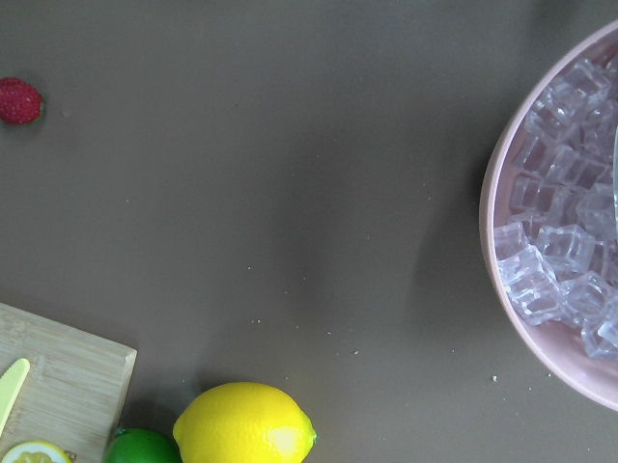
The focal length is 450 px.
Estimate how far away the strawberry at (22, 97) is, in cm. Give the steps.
True size ≈ 3.1 cm
Opposite edges: (22, 79), (22, 124)
Size in pixels = 124 − 79 = 45 px
Depth = focal length × true size / size in pixels = 450 × 3.1 / 45 = 31.0 cm
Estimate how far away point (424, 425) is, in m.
0.326
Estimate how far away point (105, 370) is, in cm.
32.5
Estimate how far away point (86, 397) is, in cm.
32.6
